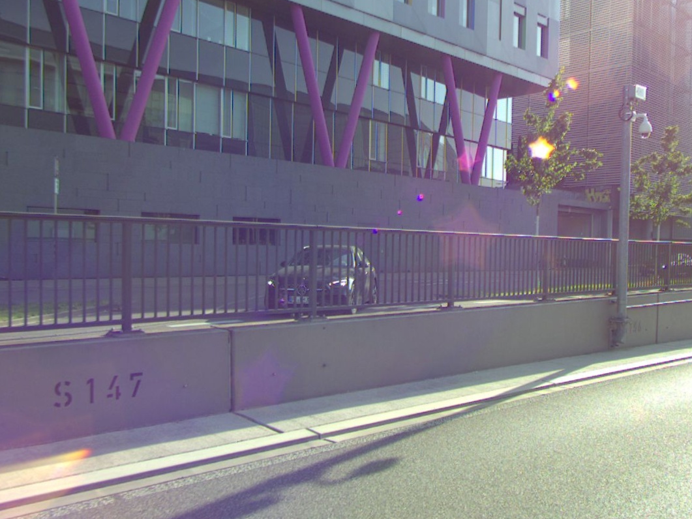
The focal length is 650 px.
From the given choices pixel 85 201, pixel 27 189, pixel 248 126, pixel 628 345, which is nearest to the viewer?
pixel 628 345

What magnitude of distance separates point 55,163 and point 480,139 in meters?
26.4

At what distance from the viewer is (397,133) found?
36.0m

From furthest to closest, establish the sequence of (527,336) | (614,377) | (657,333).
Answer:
1. (657,333)
2. (527,336)
3. (614,377)

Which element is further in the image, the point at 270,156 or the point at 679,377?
the point at 270,156

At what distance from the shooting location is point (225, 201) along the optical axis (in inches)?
1038

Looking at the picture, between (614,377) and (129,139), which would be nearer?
(614,377)

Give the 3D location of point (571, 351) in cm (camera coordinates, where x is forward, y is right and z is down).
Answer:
(1064, 365, 143)

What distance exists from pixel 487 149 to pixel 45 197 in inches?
1147

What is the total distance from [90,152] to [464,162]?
21852 mm

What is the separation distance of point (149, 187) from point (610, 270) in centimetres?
1738

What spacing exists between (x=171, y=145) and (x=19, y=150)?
5.57 metres

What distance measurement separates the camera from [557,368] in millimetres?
9178

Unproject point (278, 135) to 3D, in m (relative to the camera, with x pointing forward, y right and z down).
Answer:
(30.21, -3.18, -5.57)

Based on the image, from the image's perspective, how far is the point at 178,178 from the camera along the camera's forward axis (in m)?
24.9

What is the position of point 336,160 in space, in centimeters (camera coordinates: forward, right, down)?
(3097, -46, -459)

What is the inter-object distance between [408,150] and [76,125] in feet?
62.2

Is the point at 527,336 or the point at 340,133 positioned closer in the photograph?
the point at 527,336

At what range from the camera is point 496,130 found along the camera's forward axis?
1686 inches

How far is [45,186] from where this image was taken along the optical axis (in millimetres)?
21475

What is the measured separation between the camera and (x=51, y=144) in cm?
2158

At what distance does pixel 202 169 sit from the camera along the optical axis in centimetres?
2558

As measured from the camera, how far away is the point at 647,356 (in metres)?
10.8
